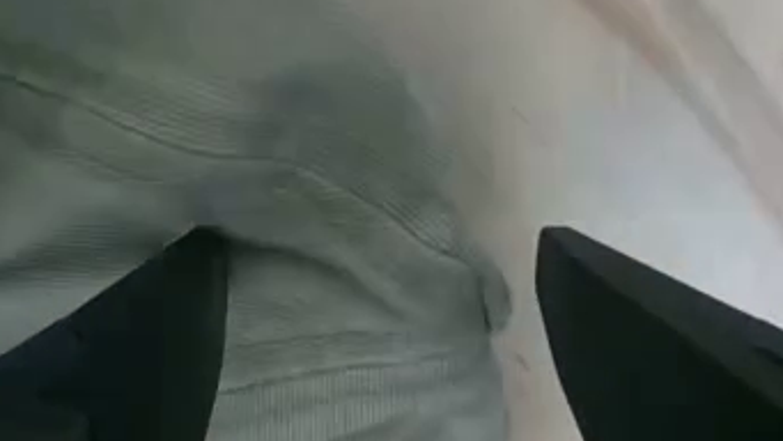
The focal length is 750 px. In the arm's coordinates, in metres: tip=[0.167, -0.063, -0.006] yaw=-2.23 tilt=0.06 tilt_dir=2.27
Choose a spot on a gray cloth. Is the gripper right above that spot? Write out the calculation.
Gray cloth: pixel (262, 306)
Going straight down, the gripper lands at: (381, 219)
Error right in the picture ≈ -0.018 m
Error up in the picture ≈ -0.015 m
Picture right, in the arm's axes = (cos(yaw), sin(yaw)) = (cos(-2.23), sin(-2.23)) = (-0.612, -0.790)
Picture up, in the arm's axes = (-sin(yaw), cos(yaw)) = (0.790, -0.612)
Move = error right × picture right + error up × picture up = -0.018 × (-0.612, -0.790) + (-0.015) × (0.790, -0.612) = (-0.001, 0.023) m
Goal = tip + move = (0.167, -0.063) + (-0.001, 0.023) = (0.166, -0.040) m
Distance to move = √((-0.001)² + 0.023²) = 0.023 m
Lined up (within 0.02 m)? 0.023 ≥ 0.02, so no
